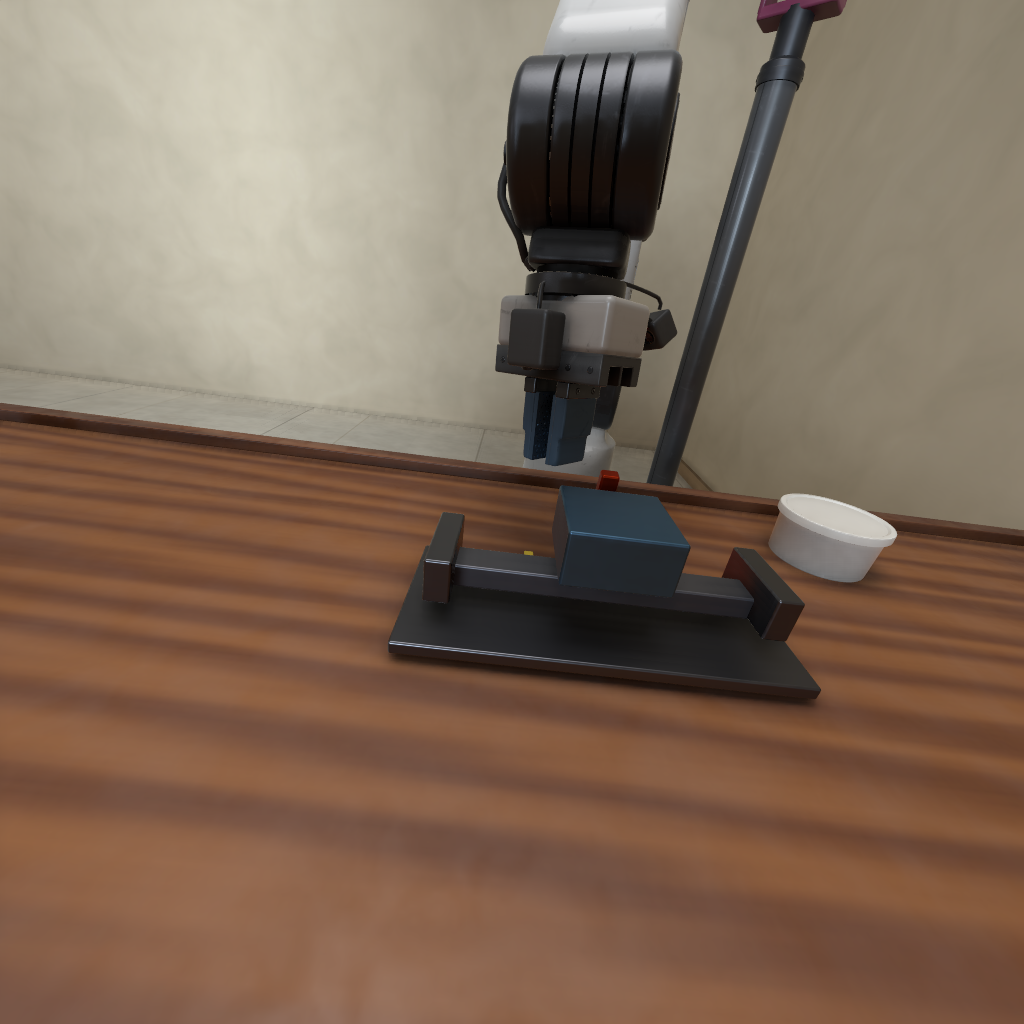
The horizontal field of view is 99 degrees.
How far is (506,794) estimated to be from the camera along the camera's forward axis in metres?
0.211

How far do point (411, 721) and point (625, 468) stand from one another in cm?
327.7

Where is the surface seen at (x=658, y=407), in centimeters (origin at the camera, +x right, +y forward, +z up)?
(125.5, 372.3, 89.5)

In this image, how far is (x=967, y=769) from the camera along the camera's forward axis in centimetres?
25.6

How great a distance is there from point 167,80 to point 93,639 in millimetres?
4395

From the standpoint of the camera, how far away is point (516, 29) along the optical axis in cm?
271.6

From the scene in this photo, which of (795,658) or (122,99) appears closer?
(795,658)

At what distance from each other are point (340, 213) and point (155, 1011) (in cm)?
398.3

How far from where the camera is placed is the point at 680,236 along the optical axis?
3.176 m

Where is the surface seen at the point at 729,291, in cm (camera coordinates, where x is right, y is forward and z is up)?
(35.6, 71.2, 36.1)

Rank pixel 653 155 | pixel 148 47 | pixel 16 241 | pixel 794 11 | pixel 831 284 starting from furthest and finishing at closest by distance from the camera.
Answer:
pixel 16 241, pixel 148 47, pixel 831 284, pixel 794 11, pixel 653 155

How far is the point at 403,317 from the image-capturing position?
136.13 inches

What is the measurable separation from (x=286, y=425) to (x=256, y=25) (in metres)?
2.471

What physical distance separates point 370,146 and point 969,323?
348.2 centimetres

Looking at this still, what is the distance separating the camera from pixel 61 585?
0.984 feet

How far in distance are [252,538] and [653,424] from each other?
3.790 m

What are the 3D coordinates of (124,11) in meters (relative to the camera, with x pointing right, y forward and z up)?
(-2.426, 2.721, 3.133)

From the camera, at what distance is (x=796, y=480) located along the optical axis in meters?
2.080

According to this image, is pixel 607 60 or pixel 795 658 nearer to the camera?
pixel 607 60

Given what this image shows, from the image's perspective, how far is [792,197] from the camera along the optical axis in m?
2.389

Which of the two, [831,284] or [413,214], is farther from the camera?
[413,214]

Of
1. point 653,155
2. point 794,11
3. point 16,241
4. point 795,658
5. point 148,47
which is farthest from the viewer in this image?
point 16,241

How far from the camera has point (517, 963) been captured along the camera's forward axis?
15.8 cm
